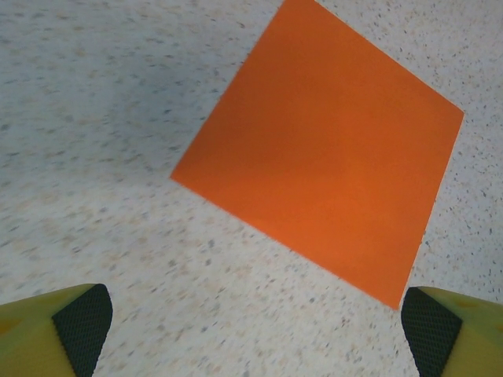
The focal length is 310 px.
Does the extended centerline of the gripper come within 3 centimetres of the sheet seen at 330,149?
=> no
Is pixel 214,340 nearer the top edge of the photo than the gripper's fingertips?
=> no
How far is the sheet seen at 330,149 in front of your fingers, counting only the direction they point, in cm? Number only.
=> 15.4
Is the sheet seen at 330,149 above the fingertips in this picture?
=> yes
